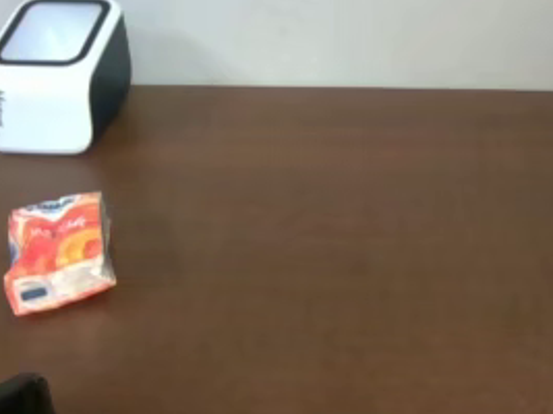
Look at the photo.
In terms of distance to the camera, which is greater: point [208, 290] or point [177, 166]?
Point [177, 166].

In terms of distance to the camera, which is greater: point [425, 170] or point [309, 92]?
Point [309, 92].

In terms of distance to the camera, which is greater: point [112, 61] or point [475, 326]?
Point [112, 61].

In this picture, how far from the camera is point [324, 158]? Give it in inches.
20.2 inches.

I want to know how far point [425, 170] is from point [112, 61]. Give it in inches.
10.5 inches.

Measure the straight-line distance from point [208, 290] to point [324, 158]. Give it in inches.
6.5 inches.

